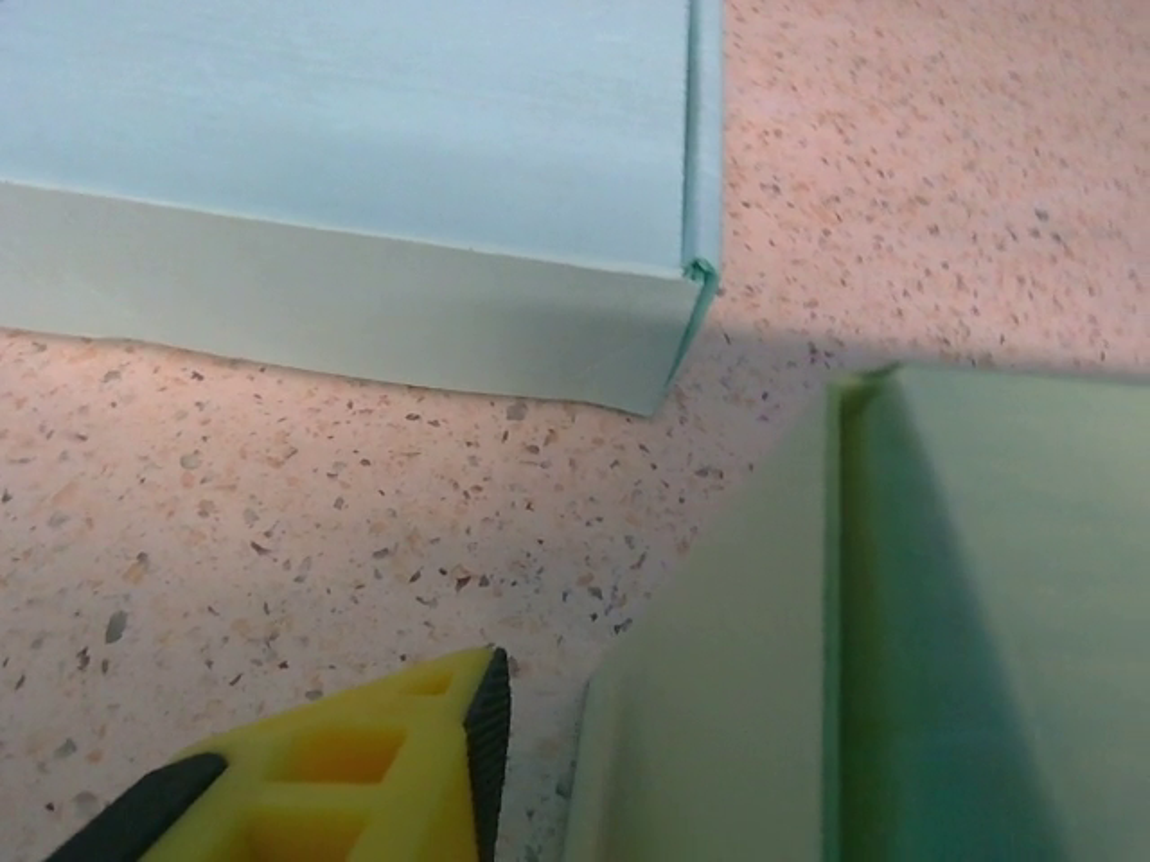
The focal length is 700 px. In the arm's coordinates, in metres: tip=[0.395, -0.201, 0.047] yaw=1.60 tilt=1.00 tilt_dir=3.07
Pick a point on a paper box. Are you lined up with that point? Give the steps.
Paper box: pixel (428, 193)
Where the gripper would land, going straight down: (555, 723)
Error right in the picture ≈ -0.030 m
Error up in the picture ≈ 0.083 m
Picture right, in the arm's axes = (cos(yaw), sin(yaw)) = (cos(1.60), sin(1.60)) = (-0.029, 1.000)
Picture up, in the arm's axes = (-sin(yaw), cos(yaw)) = (-1.000, -0.029)
Move = error right × picture right + error up × picture up = -0.030 × (-0.029, 1.000) + 0.083 × (-1.000, -0.029) = (-0.082, -0.032) m
Goal = tip + move = (0.395, -0.201) + (-0.082, -0.032) = (0.313, -0.233) m
Distance to move = √((-0.082)² + (-0.032)²) = 0.088 m
Lined up (within 0.02 m)? 0.088 ≥ 0.02, so no
